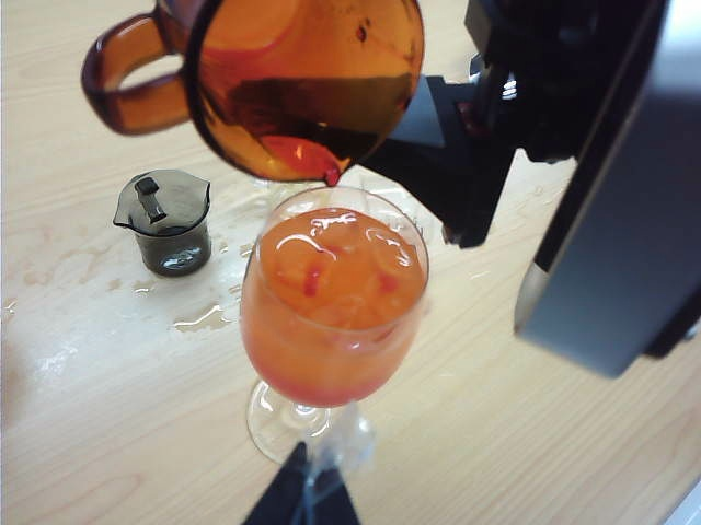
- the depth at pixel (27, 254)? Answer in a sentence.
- The z-distance from the camera to pixel (27, 254) is 0.373 m.
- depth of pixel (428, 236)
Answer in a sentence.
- The z-distance from the camera to pixel (428, 236) is 0.449 m.
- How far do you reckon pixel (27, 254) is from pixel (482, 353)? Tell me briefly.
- Straight-line distance, pixel (27, 254) to pixel (482, 353): 0.355 m.
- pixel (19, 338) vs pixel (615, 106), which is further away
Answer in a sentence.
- From the camera's viewpoint, the farther of pixel (19, 338) and pixel (615, 106) is pixel (19, 338).
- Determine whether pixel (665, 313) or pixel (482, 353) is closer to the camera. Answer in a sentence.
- Looking at pixel (665, 313) and pixel (482, 353), the camera sits closer to pixel (665, 313).
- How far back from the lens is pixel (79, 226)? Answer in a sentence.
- The photo places pixel (79, 226) at a depth of 0.393 m.
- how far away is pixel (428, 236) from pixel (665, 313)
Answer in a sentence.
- Between pixel (665, 313) and pixel (428, 236), the distance is 0.363 m.
